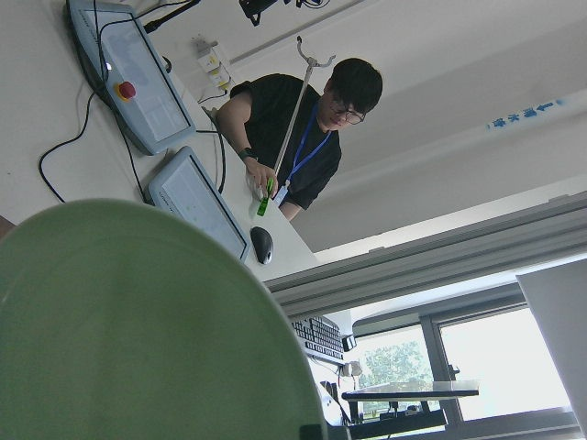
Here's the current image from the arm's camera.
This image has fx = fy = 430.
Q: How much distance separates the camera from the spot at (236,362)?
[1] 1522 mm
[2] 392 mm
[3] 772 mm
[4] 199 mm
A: 4
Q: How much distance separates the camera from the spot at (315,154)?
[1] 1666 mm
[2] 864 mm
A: 1
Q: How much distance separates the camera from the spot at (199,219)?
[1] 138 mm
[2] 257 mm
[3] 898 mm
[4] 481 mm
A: 3
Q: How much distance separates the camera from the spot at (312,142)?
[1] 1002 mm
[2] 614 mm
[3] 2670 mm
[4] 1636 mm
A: 4
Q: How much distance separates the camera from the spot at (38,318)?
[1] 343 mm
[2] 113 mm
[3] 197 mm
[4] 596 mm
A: 3
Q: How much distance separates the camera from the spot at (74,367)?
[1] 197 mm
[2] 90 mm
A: 1
